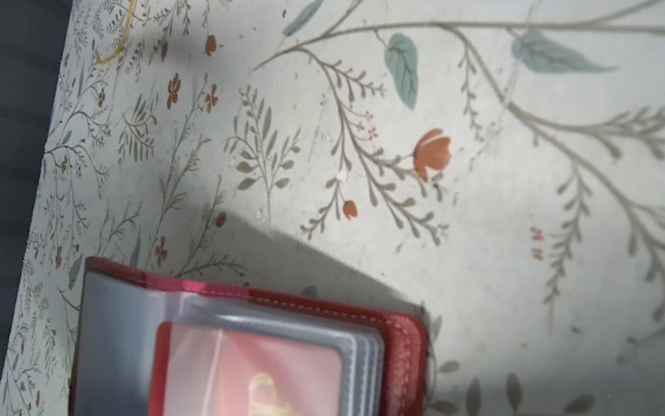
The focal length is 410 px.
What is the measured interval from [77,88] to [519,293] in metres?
0.408

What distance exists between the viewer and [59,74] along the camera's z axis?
0.491 meters

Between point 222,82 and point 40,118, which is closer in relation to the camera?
point 222,82

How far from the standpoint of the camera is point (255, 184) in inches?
6.37

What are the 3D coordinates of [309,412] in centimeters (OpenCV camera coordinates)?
(-0.5, 4.4, 9.4)

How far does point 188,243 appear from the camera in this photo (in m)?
0.197

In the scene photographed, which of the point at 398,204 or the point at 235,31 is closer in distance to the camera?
the point at 398,204

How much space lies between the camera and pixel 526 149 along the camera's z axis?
3.30 inches

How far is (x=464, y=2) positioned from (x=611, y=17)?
3.7 cm

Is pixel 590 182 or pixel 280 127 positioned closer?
pixel 590 182

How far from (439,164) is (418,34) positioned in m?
0.036

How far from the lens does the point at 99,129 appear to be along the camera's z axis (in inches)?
12.71

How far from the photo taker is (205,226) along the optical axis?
0.187 m

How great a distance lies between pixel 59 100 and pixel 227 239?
13.61 inches

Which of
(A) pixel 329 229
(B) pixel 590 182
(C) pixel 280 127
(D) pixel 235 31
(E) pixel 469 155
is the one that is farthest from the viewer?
(D) pixel 235 31

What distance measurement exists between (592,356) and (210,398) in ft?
0.317

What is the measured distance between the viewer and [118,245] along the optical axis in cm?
26.3

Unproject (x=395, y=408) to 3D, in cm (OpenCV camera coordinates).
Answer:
(1.5, 4.2, 8.9)

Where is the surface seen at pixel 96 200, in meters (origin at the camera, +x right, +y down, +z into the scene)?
(-0.157, -0.003, 0.307)

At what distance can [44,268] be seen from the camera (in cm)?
38.9

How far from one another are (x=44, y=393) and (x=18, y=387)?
90mm

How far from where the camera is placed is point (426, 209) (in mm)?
101

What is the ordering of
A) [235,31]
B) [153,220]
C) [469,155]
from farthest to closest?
1. [153,220]
2. [235,31]
3. [469,155]
